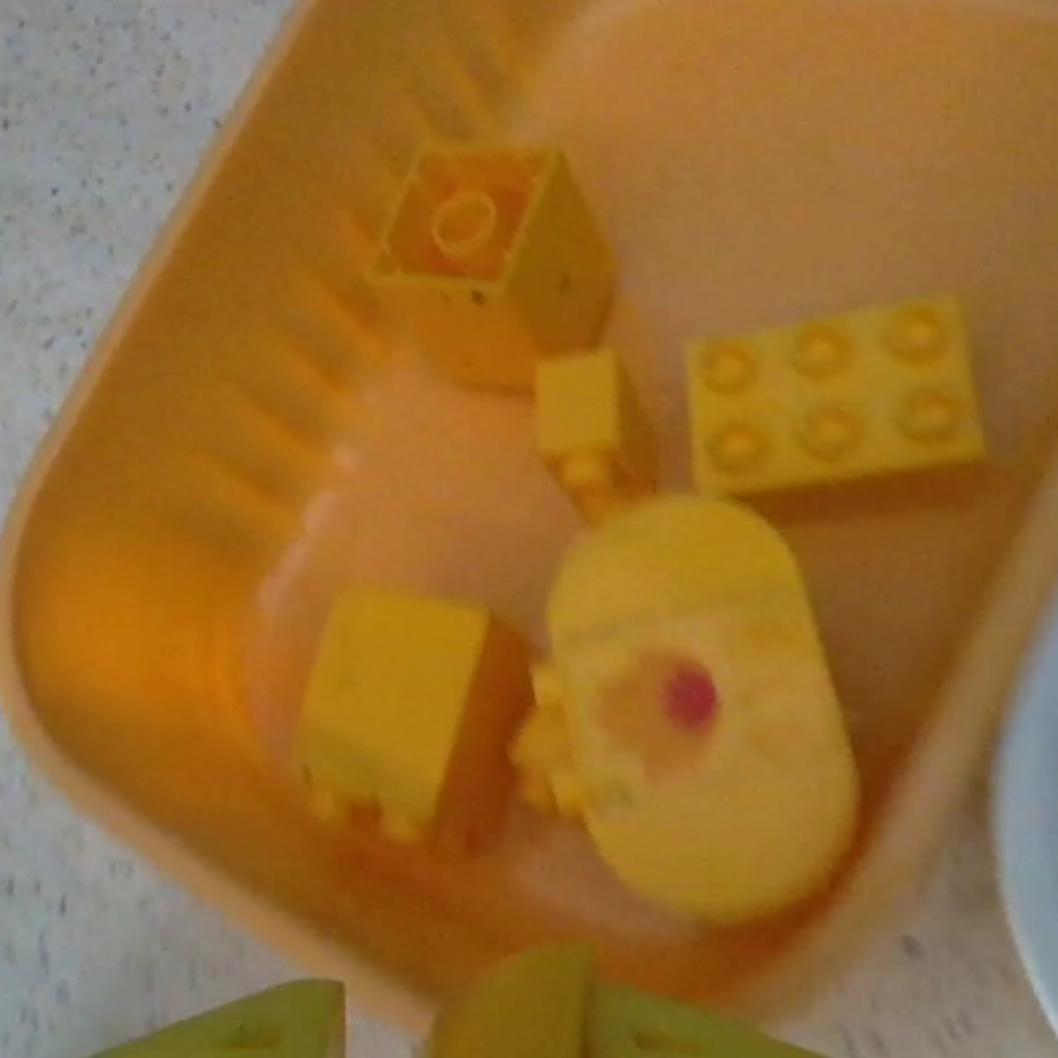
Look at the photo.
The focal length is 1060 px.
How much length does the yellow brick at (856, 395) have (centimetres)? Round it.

5 cm

